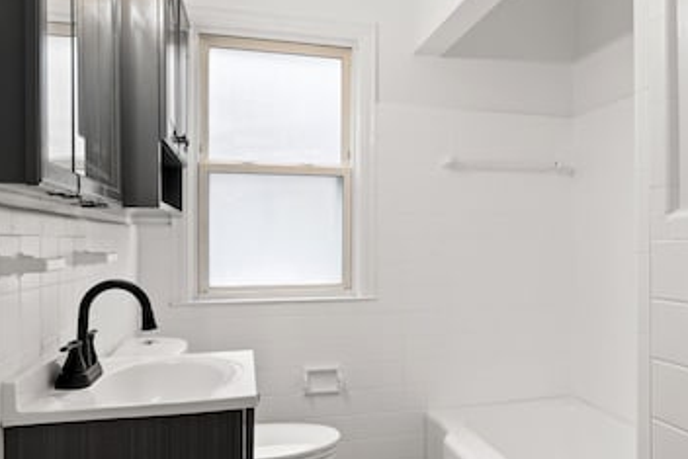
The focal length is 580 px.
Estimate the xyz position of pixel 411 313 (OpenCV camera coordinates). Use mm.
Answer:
(322, 393, 2668)

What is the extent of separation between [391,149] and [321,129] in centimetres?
35

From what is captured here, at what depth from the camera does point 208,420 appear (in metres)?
1.35

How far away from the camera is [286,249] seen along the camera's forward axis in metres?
2.73

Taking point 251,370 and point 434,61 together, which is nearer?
point 251,370

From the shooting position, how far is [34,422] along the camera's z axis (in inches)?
50.6

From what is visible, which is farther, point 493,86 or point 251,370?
point 493,86

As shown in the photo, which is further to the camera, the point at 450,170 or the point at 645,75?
the point at 450,170

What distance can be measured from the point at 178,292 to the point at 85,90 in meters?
1.34

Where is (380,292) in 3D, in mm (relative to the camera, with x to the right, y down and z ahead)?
(176, 289, 2653)

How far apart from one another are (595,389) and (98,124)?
2338mm

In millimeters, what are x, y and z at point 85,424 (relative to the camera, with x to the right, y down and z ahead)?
(-555, 426, 1305)

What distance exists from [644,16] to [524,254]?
1.76 meters

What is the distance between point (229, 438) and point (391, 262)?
1.44 m

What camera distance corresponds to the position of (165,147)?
190 centimetres

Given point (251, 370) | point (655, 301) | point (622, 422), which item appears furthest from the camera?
point (622, 422)

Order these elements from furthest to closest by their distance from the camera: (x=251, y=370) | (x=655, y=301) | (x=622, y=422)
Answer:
(x=622, y=422) → (x=251, y=370) → (x=655, y=301)

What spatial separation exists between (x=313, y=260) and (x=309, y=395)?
2.02 feet

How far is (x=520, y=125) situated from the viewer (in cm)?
279

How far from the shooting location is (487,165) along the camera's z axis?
274 centimetres

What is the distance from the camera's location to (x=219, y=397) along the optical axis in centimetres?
137

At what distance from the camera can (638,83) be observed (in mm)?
1162

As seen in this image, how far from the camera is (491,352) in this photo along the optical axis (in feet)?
8.94
